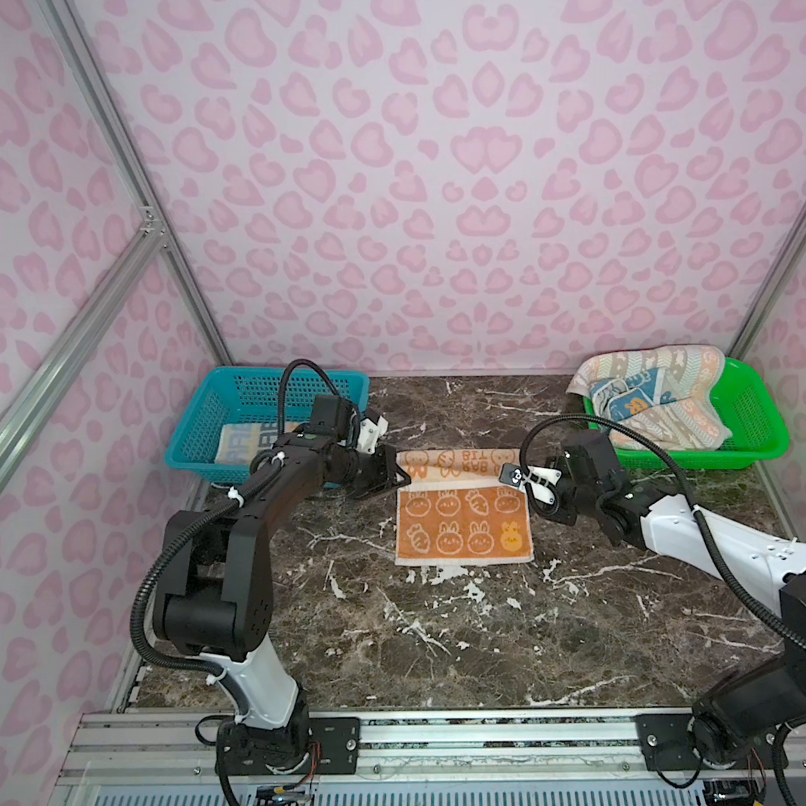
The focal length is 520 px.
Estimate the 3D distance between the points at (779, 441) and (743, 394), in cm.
15.4
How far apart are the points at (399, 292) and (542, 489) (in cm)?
55.4
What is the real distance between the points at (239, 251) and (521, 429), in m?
0.680
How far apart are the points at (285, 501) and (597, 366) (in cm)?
75.6
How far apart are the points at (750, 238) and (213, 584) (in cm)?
108.5
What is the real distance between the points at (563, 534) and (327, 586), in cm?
43.5
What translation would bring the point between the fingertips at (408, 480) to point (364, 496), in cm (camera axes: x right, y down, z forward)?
-6.7, 1.7, -6.8
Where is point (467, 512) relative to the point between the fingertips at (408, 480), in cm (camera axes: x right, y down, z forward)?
10.5, 7.1, 7.8
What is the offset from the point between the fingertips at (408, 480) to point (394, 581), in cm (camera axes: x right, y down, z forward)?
-2.5, 17.7, -0.6
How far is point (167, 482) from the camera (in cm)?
100.9
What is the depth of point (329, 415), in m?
0.762
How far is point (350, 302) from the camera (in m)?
1.118
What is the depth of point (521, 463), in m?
0.746
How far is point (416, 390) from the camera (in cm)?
120.6
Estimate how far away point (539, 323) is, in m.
1.162
